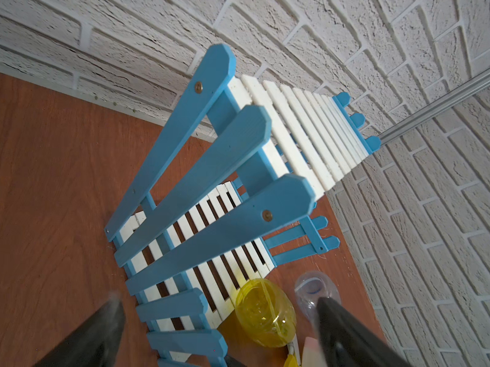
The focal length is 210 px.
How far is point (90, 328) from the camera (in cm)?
7.2
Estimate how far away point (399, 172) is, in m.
0.711
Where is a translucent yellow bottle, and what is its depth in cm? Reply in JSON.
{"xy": [265, 312], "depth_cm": 33.2}
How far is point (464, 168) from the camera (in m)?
0.598
